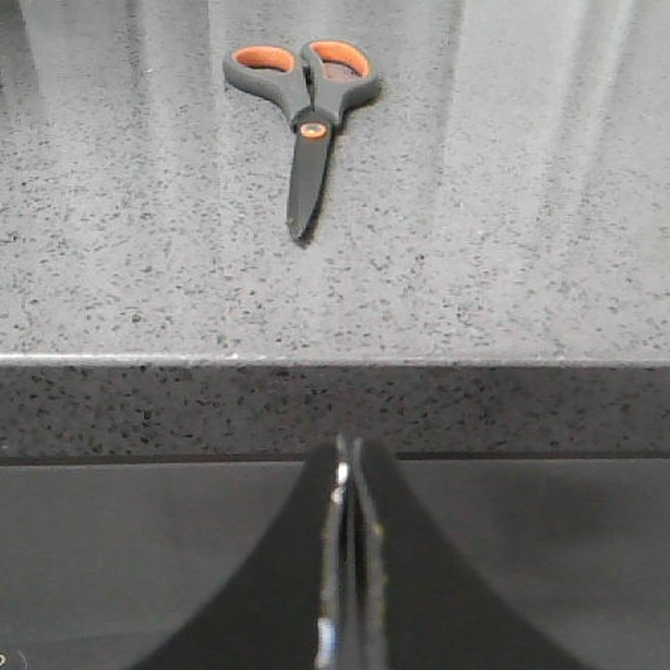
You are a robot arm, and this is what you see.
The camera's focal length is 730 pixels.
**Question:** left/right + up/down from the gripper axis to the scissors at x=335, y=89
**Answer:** 0.3 centimeters left, 3.9 centimeters up

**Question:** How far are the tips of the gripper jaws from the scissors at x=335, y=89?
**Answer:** approximately 27.4 centimeters

